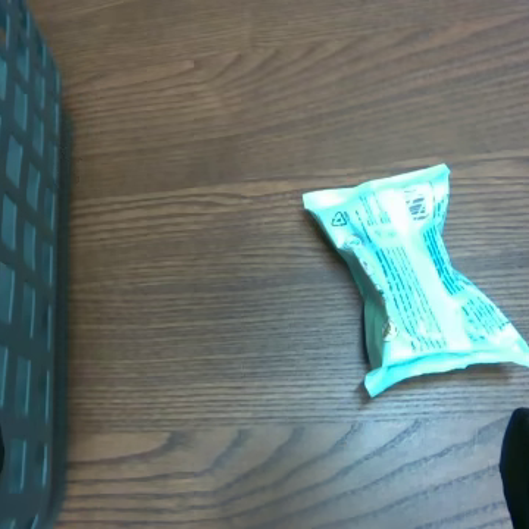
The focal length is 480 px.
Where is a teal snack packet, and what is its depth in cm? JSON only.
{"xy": [438, 329], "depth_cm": 23.5}
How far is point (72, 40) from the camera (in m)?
0.41
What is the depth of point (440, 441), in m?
0.25
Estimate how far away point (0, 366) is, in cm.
19.6
